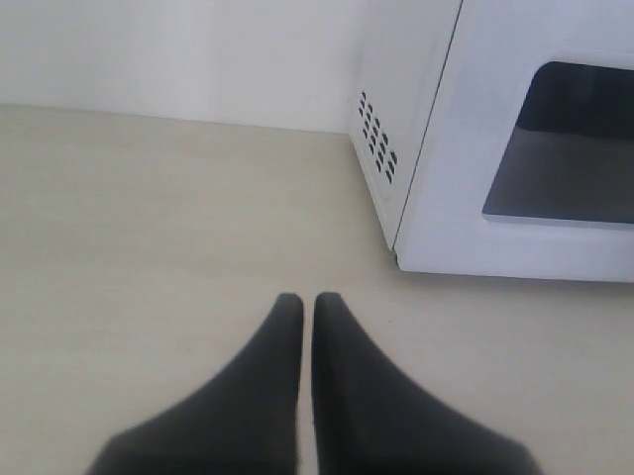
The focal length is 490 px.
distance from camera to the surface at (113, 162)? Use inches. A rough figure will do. Maybe 22 in.
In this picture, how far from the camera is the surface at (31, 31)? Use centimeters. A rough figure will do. It's roughly 60 cm from the lens.
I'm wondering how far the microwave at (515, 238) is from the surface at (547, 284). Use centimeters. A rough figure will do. The distance is about 7 cm.
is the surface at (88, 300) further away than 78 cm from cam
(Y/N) N
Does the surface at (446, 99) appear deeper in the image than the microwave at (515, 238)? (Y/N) N
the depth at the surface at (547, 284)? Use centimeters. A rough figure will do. 45 cm or so.
